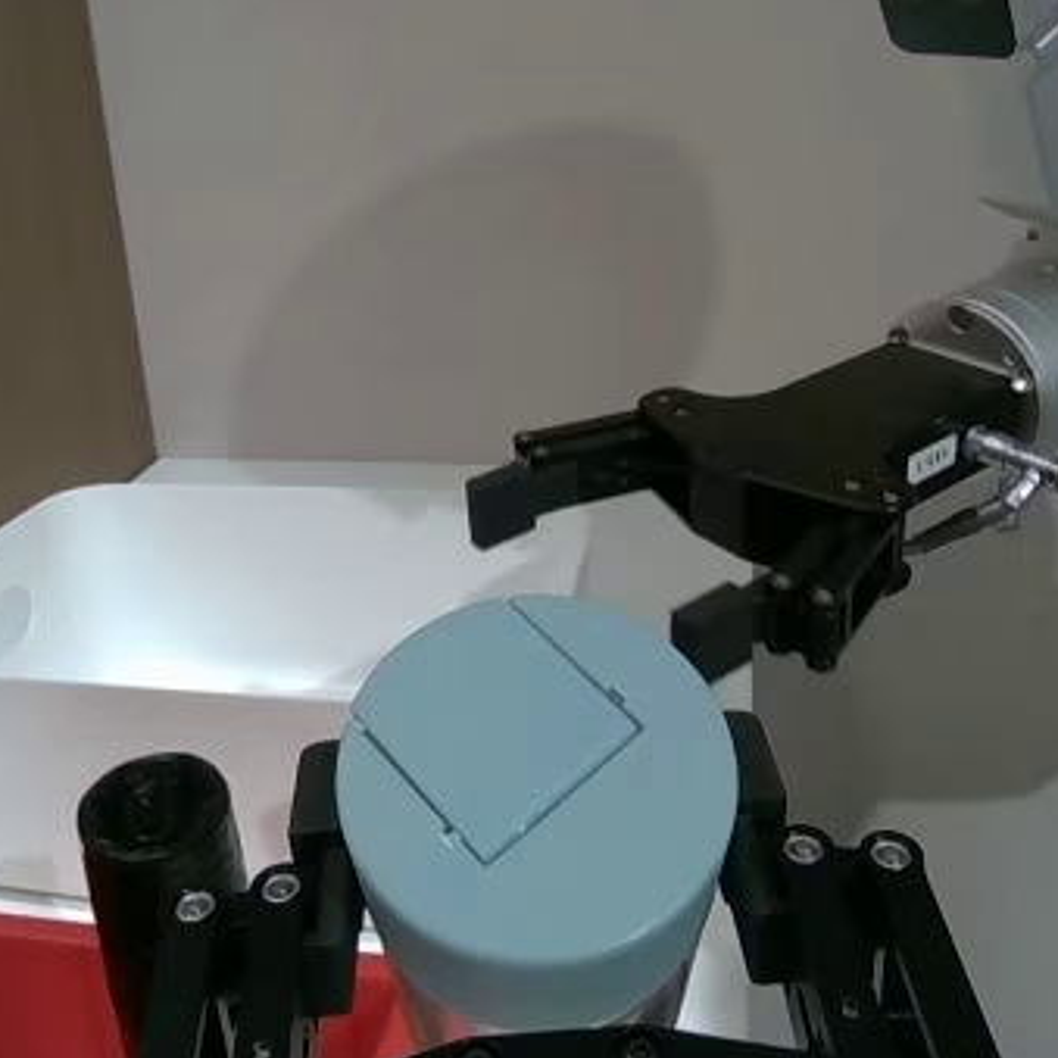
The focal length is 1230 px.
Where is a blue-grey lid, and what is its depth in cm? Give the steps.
Position in the image: (535, 756)
Endpoints: (341, 813), (731, 813)
Span in pixels = 731 − 341 = 390 px
True span ≈ 4.9 cm
Distance = focal length × true span / span in pixels = 1230 × 4.9 / 390 = 15.5 cm
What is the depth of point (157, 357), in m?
1.010
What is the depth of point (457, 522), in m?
0.640
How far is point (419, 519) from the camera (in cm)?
64.0
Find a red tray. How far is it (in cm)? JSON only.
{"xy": [1, 1000], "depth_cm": 40.8}
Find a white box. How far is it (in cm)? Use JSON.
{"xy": [135, 622], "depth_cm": 67.6}
